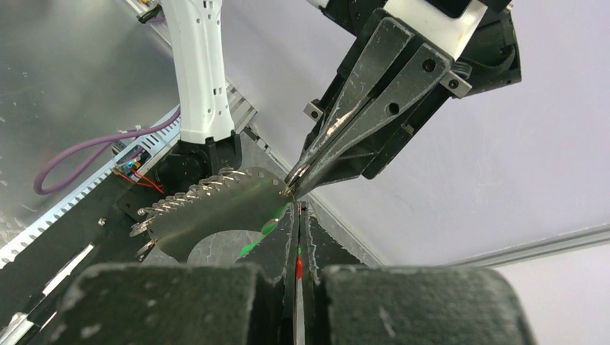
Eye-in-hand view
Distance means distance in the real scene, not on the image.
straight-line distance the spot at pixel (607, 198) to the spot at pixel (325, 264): 0.896 metres.
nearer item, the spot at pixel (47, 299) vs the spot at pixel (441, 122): The spot at pixel (47, 299).
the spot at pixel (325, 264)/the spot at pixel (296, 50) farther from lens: The spot at pixel (296, 50).
